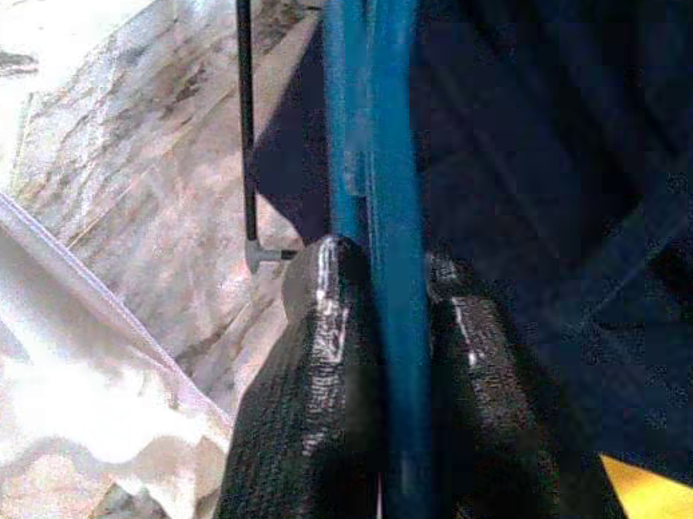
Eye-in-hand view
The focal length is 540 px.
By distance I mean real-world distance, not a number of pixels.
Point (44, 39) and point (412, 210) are 121.0 cm apart.
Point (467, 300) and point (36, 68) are 116.1 cm apart.
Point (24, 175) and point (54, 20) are 38.3 cm apart.
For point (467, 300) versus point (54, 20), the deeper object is point (54, 20).
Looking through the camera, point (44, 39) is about 103.9 cm away.
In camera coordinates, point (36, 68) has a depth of 100.1 cm.
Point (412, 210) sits 7.0 cm from the camera.
